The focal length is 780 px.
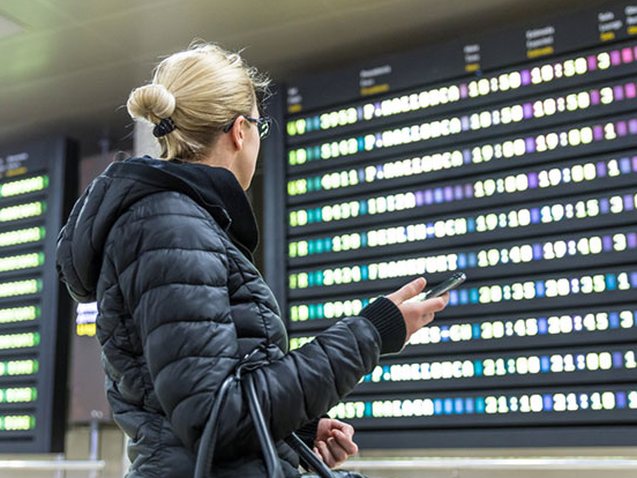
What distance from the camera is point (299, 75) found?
4.68m

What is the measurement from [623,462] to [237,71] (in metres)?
2.82

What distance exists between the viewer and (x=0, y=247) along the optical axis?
5.17m

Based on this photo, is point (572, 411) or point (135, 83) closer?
point (572, 411)

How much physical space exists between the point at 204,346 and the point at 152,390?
6.9 inches

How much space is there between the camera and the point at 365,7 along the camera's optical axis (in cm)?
384

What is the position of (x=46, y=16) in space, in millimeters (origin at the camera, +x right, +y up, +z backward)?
(-1354, 1107, -3912)

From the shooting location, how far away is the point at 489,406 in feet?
11.8

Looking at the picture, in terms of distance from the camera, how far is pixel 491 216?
3759mm

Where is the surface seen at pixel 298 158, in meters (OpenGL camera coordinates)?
(-0.11, 0.45, -4.35)

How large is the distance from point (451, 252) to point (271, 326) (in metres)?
2.54

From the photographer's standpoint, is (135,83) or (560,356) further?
(135,83)

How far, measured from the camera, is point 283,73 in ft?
15.3

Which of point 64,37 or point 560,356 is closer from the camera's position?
point 560,356

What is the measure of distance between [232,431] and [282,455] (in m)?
0.19

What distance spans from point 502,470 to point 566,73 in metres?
2.00

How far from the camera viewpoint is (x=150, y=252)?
1.32 metres

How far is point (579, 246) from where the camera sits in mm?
3526

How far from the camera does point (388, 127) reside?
4.09m

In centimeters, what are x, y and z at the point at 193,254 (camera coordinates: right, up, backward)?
(-21, -3, -131)

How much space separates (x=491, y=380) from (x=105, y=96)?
294 cm

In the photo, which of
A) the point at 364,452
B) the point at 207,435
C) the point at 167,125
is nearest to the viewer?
the point at 207,435

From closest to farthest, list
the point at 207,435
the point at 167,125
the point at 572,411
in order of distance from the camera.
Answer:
the point at 207,435
the point at 167,125
the point at 572,411
